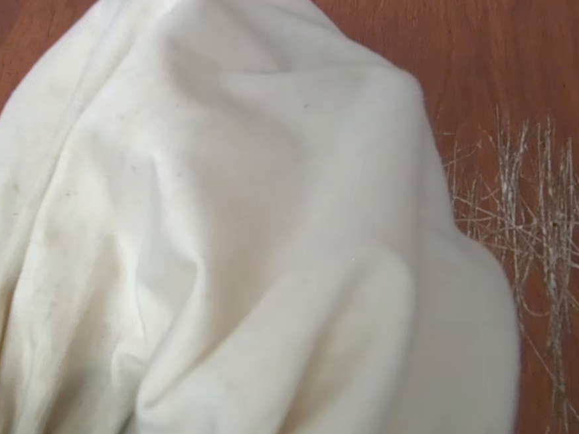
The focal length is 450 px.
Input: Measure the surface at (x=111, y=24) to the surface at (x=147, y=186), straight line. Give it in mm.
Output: 40 millimetres
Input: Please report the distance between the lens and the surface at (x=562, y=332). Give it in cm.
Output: 21.1 centimetres
